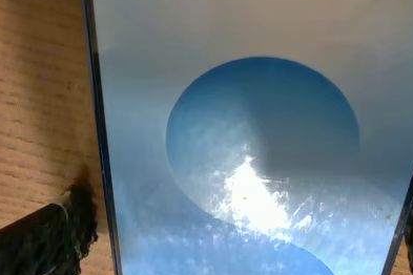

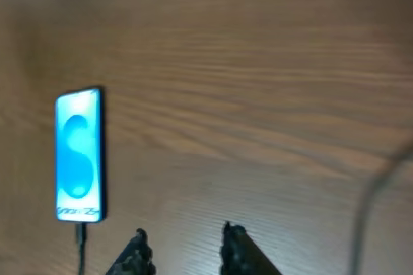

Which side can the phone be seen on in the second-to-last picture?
right
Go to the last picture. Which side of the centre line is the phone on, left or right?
left
